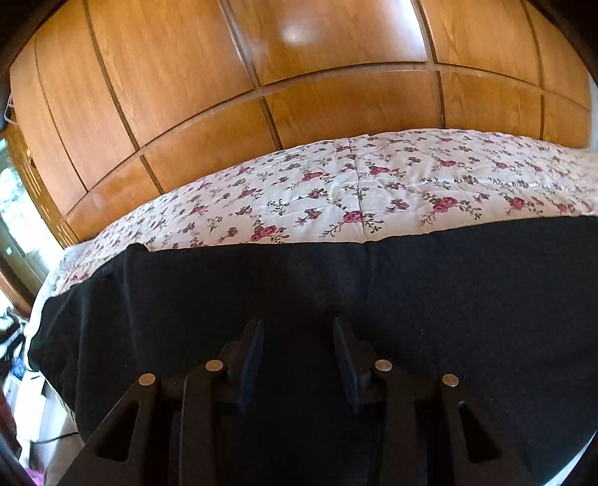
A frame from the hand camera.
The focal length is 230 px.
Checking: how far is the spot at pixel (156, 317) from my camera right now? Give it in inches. 6.2
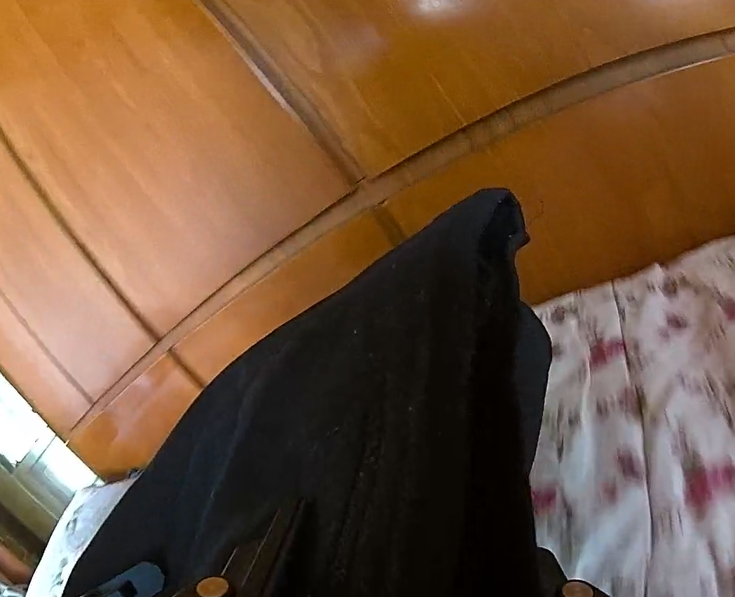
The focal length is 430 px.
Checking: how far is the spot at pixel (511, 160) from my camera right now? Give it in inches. 12.4
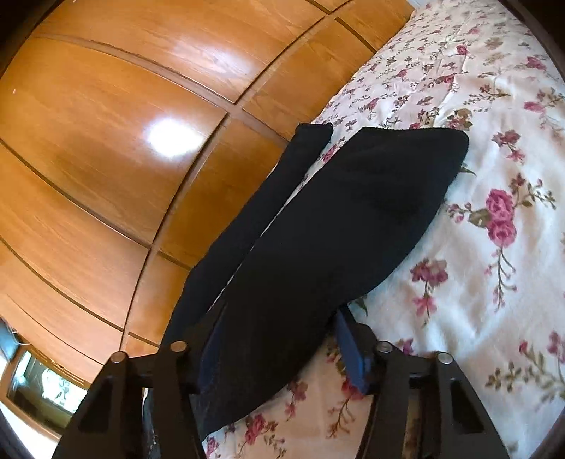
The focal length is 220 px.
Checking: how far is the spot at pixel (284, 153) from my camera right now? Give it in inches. 14.0
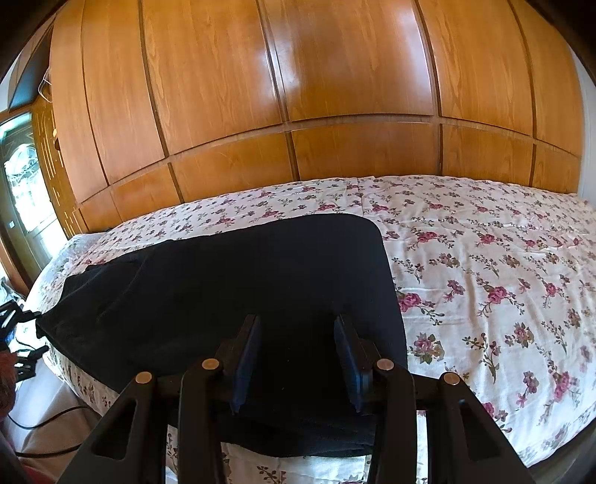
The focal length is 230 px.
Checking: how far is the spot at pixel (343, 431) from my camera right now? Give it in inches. 3.5
